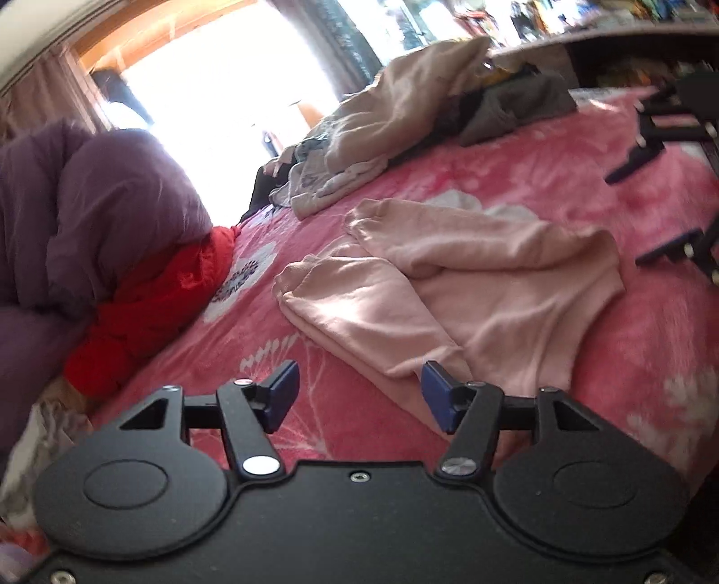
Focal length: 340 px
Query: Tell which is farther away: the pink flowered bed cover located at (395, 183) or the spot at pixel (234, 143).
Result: The spot at pixel (234, 143), I'd say.
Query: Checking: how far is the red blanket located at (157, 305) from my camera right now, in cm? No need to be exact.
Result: Estimated at 51 cm.
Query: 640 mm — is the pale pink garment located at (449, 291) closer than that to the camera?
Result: yep
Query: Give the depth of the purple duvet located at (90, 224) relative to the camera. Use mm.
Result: About 454 mm.
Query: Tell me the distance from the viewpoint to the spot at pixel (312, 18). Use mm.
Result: 1834 mm.
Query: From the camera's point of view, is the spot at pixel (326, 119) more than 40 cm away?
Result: yep
